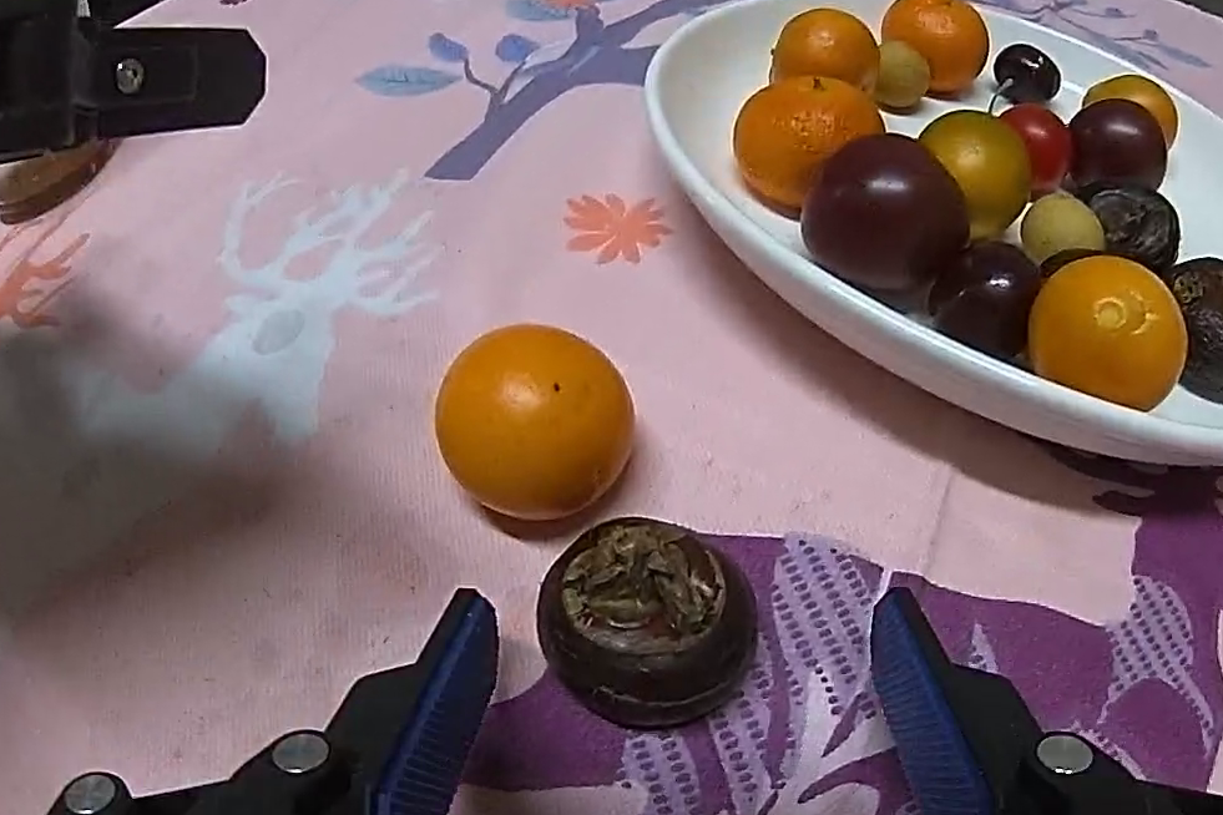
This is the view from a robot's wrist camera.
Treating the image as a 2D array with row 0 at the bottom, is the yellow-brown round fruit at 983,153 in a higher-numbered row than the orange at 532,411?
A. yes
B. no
A. yes

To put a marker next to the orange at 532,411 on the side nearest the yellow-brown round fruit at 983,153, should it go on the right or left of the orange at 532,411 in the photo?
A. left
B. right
B. right

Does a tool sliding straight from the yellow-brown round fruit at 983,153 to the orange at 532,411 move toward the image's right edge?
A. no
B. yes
A. no

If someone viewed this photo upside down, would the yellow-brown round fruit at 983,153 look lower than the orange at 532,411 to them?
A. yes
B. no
A. yes

